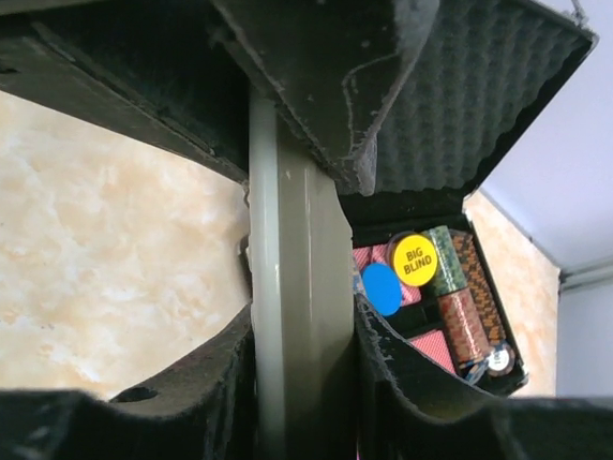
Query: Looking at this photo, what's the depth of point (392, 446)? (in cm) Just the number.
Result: 6.0
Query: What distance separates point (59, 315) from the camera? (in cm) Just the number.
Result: 29.3
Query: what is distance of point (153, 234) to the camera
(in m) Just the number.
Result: 0.347
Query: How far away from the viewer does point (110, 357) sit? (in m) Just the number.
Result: 0.301
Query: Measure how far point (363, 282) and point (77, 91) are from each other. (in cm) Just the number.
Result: 36.2
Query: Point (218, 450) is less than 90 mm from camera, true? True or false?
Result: True
